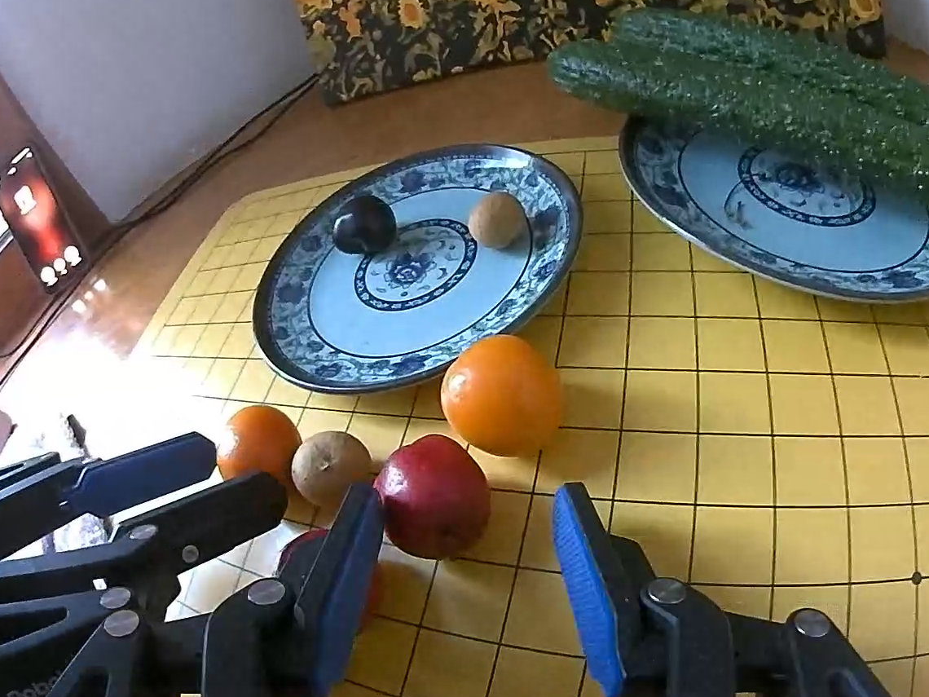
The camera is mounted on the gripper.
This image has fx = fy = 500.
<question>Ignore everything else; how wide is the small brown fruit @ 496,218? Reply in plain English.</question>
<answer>Roughly 0.023 m.</answer>
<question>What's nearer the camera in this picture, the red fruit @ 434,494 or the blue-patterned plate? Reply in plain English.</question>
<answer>The red fruit is nearer.</answer>
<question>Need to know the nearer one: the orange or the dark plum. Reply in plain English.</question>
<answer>The orange, by the look of it.</answer>
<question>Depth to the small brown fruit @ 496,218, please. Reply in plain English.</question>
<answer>That's 0.187 m.</answer>
